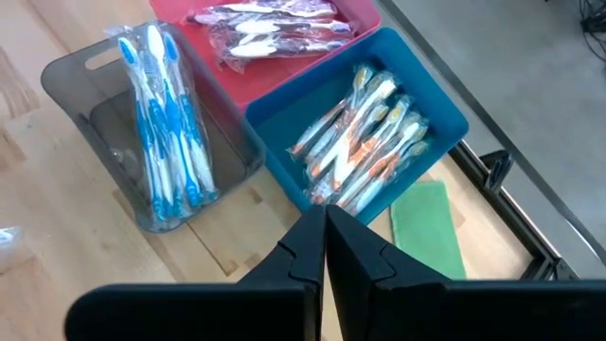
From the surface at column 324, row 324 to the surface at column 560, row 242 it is 1824 millimeters.
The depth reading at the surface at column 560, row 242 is 1600 millimeters.
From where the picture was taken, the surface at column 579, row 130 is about 1857 millimeters away.
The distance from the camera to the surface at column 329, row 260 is 94 millimeters.
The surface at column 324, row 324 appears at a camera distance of 364 millimeters.
